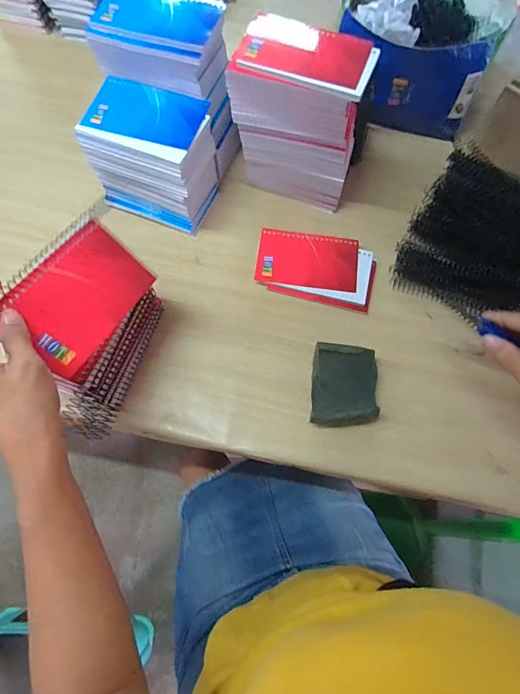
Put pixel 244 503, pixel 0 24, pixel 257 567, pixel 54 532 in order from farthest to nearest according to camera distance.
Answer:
1. pixel 0 24
2. pixel 244 503
3. pixel 257 567
4. pixel 54 532

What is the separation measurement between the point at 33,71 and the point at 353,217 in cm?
62.0

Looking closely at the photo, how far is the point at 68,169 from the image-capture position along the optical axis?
60.4 cm

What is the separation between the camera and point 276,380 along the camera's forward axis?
48.0cm

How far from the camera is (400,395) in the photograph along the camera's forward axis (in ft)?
1.564

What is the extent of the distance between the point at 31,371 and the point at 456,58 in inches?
24.72

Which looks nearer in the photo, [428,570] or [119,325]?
[119,325]

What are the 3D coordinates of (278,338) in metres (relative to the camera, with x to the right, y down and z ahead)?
(0.023, -0.011, 0.498)

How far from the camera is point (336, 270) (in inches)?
20.29

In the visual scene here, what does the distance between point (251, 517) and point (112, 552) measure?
864 mm

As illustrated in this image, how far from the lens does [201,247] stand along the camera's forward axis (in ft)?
1.789

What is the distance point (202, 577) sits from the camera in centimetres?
57.7

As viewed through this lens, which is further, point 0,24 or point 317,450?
point 0,24

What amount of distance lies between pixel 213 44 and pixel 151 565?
1.348 meters

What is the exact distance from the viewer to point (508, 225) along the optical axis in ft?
1.586

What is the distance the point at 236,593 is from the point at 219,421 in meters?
0.264

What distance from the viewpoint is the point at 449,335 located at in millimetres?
502

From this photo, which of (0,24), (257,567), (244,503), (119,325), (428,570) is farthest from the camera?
(428,570)

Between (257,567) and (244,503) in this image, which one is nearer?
(257,567)

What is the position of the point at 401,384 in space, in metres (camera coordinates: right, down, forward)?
(0.176, 0.046, 0.481)

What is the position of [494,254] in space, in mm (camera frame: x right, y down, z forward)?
(300, -119, 492)

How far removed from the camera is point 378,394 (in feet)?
1.561

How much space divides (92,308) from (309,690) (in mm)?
332
